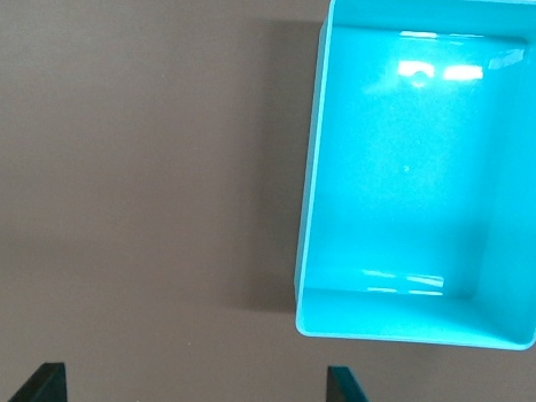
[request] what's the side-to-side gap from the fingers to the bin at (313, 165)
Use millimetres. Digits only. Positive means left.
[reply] -90
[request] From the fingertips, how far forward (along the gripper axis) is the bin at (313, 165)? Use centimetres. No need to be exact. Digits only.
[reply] 26
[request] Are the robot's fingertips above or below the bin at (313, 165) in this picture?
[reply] below
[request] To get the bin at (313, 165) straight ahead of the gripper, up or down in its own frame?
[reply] up
